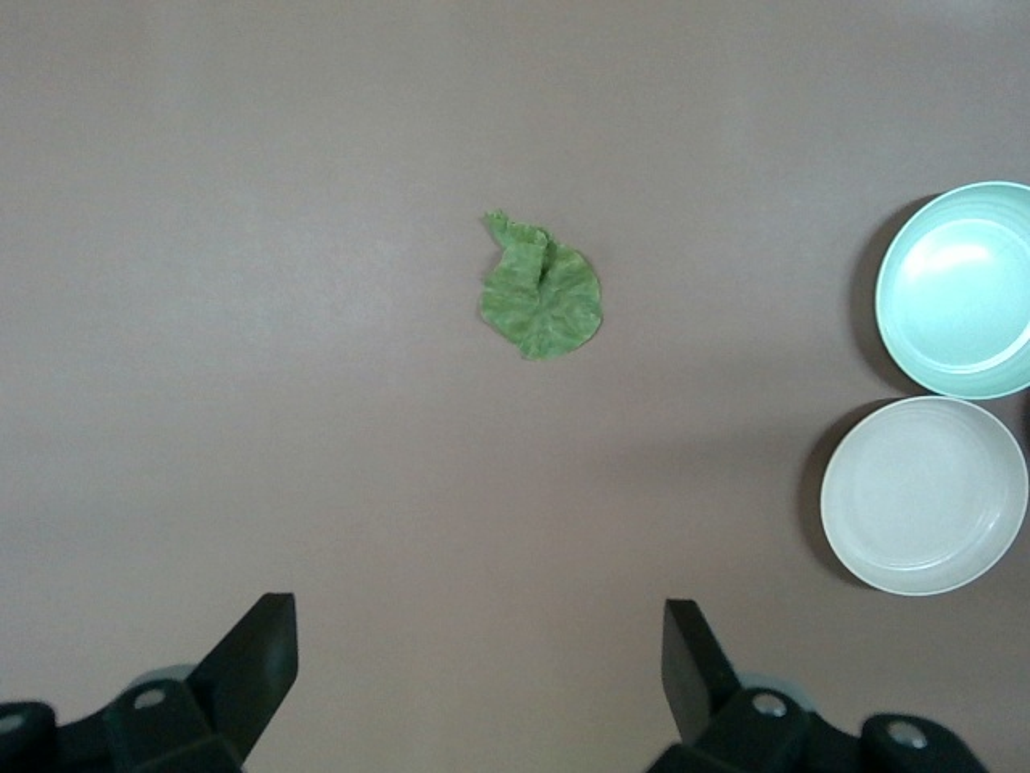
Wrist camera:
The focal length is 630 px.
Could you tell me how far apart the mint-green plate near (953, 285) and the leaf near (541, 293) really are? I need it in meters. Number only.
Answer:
0.389
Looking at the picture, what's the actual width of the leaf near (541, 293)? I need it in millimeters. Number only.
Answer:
108
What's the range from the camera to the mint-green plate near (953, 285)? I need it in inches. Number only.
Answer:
23.0
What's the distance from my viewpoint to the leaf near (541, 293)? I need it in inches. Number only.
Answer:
23.2
